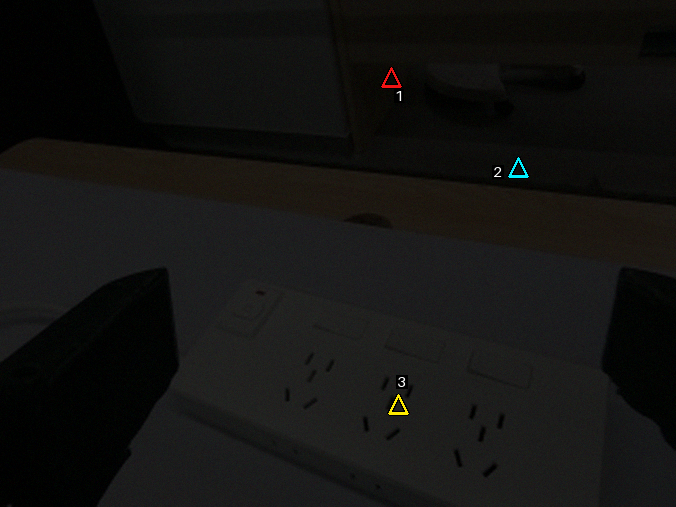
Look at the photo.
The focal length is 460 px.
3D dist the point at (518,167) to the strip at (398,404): 139 cm.
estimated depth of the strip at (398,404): 22 cm.
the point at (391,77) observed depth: 180 cm.
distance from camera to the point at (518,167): 145 cm.
